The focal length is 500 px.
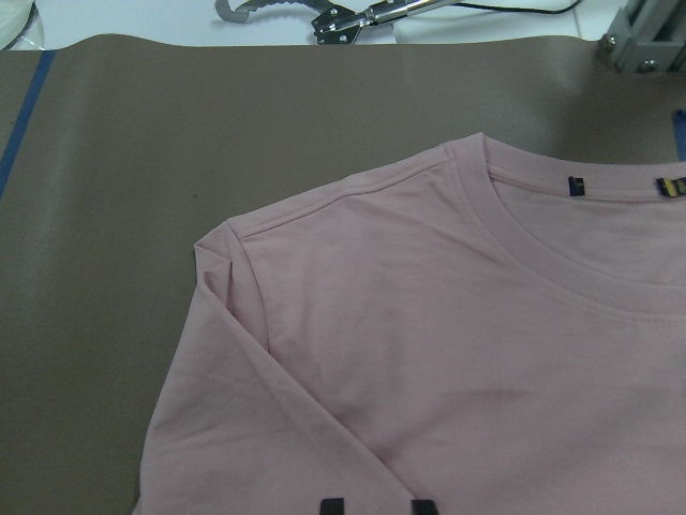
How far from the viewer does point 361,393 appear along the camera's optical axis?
235mm

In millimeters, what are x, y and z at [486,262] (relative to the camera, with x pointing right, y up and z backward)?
(74, -1, -259)

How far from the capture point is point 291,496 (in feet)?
0.715

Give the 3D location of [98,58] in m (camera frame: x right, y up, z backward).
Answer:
(-0.164, 0.135, -0.331)

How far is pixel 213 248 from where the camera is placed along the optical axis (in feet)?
0.886

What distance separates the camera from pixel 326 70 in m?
0.321

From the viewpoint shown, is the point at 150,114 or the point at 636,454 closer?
the point at 636,454

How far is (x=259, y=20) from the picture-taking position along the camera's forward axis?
0.484 m

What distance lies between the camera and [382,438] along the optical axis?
22.6 cm

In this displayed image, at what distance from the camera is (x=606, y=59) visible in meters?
0.308

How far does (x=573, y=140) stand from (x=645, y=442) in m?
0.164

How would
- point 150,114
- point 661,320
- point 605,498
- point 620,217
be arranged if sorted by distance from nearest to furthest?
point 605,498 → point 661,320 → point 620,217 → point 150,114

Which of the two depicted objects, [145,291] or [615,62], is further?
[615,62]

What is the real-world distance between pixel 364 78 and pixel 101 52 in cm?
17.8

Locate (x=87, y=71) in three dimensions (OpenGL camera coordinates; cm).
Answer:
(-17.0, 12.5, -32.9)

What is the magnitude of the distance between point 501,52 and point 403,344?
0.662ft

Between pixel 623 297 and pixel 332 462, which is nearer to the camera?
pixel 332 462

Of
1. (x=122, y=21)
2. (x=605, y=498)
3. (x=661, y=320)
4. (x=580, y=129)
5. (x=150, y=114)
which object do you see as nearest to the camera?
(x=605, y=498)

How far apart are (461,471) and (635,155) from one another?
199 millimetres

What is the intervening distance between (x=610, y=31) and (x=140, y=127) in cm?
29.4

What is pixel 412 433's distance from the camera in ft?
0.742

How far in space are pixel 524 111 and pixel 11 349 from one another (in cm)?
31.2

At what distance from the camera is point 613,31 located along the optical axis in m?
0.300
